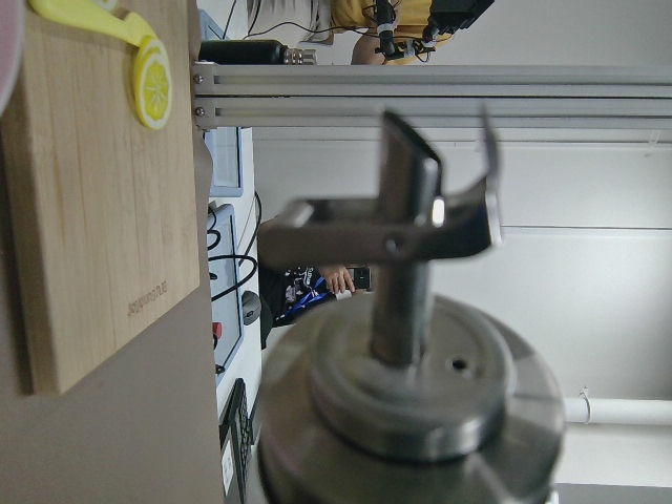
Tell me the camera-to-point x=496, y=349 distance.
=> Around 17.7 centimeters
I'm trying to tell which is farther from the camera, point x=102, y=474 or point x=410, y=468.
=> Point x=102, y=474
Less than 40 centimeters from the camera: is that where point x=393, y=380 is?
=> Yes
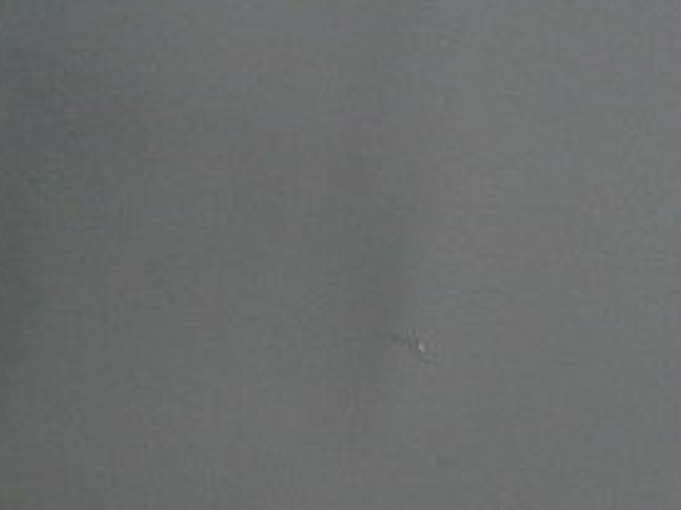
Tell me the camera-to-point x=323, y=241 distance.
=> Around 31.8 centimeters
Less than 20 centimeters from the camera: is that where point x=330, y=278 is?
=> No
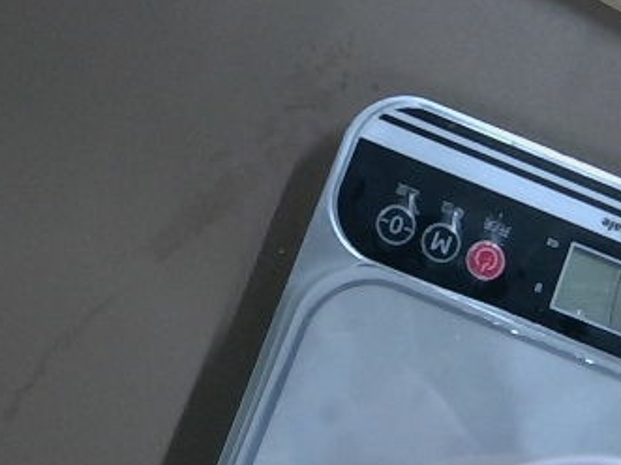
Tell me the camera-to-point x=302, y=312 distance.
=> Around 23.5 centimeters
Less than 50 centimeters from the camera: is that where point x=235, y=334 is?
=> Yes
